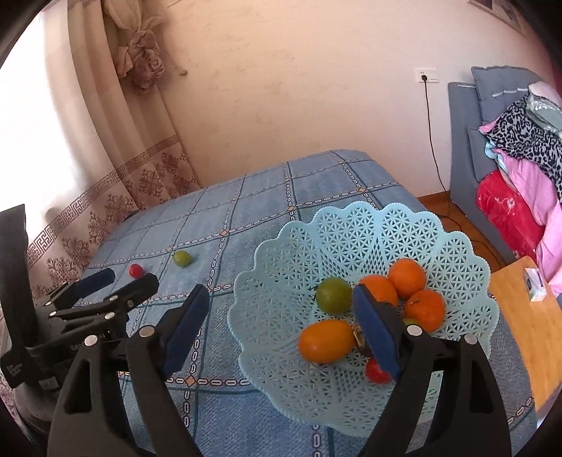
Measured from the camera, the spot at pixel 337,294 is 16.9 centimeters away.
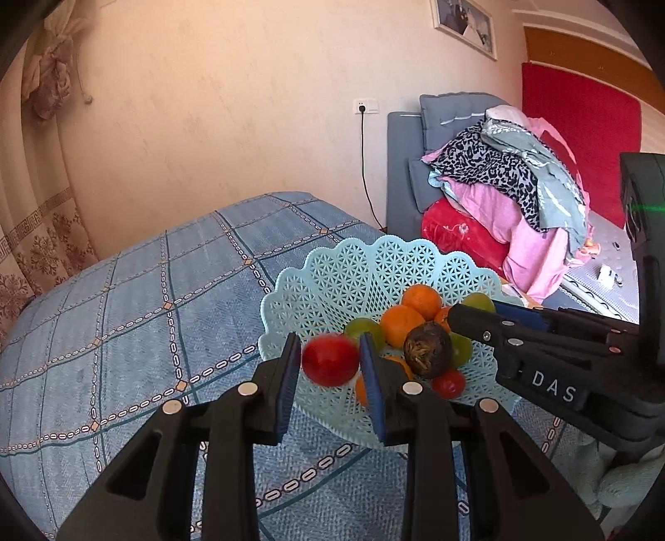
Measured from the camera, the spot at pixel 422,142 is 134.1 centimeters away.
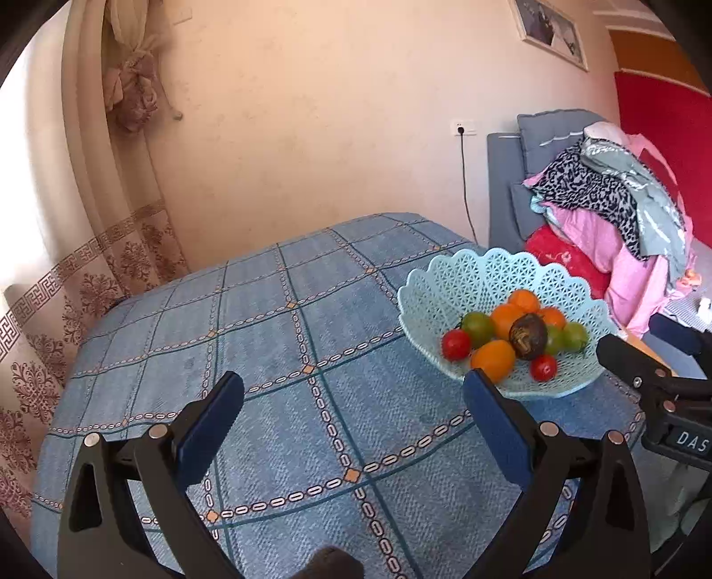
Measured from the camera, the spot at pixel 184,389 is 26.7 centimeters away.
